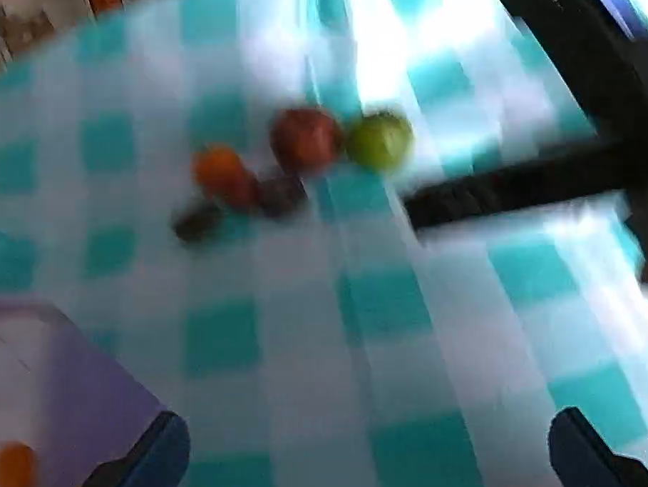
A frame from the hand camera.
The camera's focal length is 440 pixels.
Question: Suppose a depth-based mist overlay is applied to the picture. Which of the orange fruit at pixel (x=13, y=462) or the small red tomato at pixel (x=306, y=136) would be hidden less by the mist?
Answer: The orange fruit.

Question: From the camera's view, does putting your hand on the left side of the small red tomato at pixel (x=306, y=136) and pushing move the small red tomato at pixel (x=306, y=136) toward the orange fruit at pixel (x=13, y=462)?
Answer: No.

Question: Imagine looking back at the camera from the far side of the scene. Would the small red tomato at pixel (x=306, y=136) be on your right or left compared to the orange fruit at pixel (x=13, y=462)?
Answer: Left.

